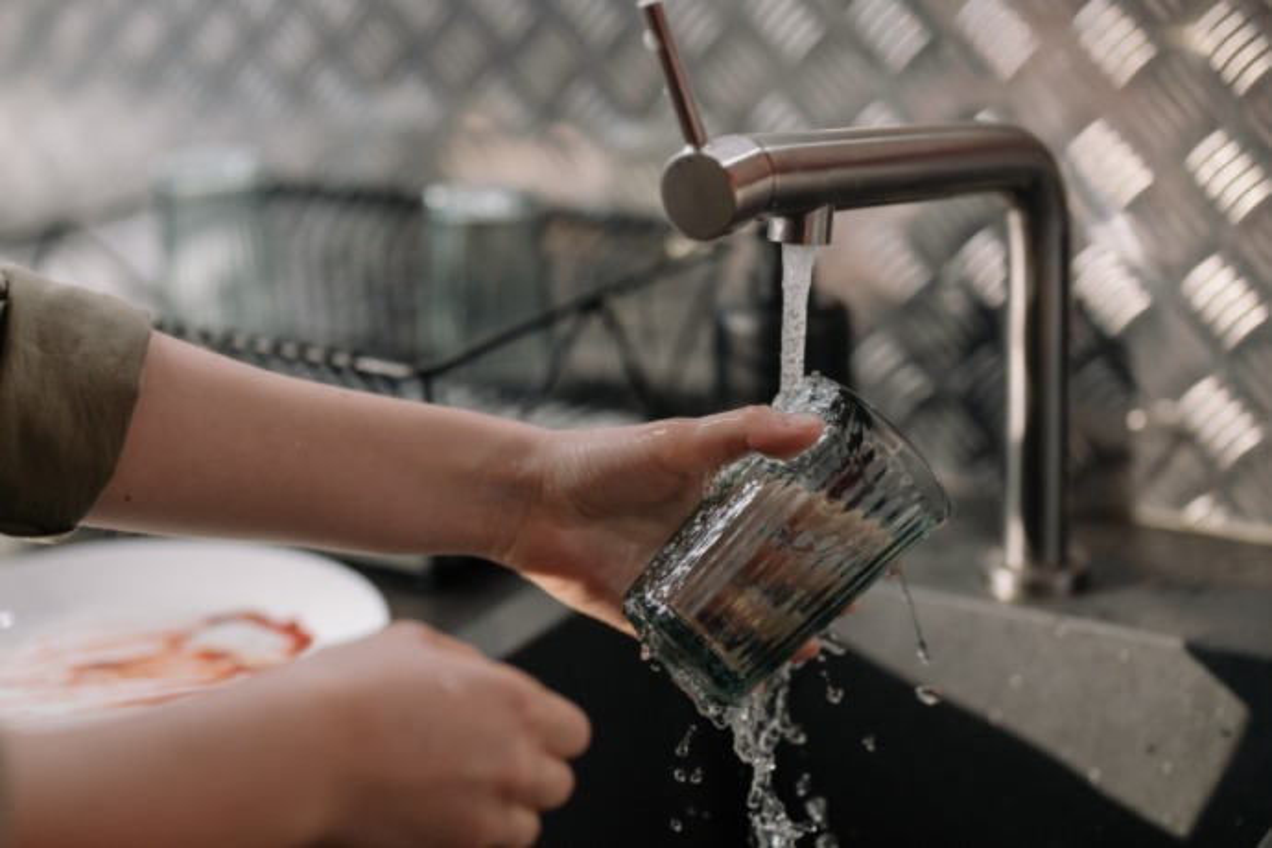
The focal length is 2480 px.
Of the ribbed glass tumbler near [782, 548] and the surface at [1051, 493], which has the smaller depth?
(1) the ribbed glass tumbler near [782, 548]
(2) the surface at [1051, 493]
1
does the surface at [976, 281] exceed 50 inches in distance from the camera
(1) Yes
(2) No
2
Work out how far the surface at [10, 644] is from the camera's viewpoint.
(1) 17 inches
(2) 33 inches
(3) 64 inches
2
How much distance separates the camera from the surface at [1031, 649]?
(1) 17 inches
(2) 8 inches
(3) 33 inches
3
